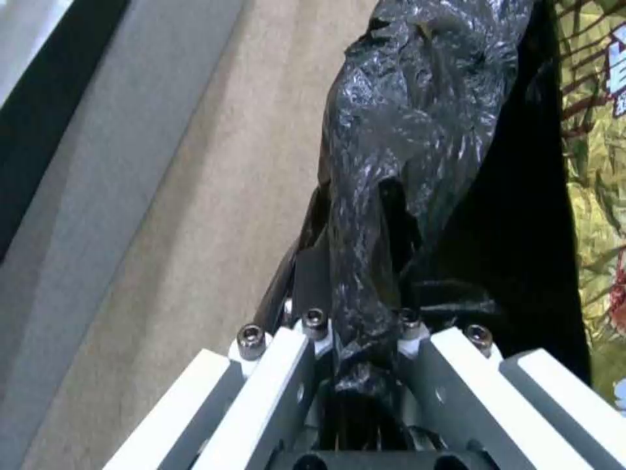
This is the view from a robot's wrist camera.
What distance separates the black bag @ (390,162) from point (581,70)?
About 0.094 meters

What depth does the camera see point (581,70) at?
About 0.129 meters

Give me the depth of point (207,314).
About 0.455 meters

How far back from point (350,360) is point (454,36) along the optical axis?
About 0.031 meters

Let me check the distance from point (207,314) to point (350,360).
About 0.404 meters

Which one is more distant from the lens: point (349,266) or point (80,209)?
Point (80,209)

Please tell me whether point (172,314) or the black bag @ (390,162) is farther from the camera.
Point (172,314)

